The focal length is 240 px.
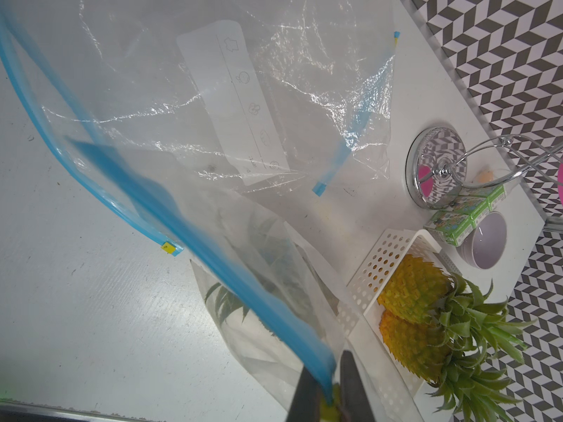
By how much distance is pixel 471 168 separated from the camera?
456 mm

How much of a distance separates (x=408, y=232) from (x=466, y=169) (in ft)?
0.683

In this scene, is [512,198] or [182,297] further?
[512,198]

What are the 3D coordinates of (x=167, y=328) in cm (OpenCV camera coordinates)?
(-15.3, 15.2, 33.9)

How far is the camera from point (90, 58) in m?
0.263

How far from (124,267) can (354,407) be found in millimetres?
334

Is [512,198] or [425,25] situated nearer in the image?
[425,25]

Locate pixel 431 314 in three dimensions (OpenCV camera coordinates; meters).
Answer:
(0.206, 0.133, 0.295)

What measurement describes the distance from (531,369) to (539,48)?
27.73 inches

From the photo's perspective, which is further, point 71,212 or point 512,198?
point 512,198

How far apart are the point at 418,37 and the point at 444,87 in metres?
0.101

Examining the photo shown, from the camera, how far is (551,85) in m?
0.346

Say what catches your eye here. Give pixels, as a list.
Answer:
- empty bag (216, 91)
- zip (216, 263)
- pineapple (227, 302)

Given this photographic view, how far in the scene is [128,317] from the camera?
1.065ft

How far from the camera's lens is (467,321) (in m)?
0.257

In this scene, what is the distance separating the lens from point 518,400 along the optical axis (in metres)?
0.509

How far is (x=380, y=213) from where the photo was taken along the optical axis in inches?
16.40

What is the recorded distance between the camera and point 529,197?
0.565 meters
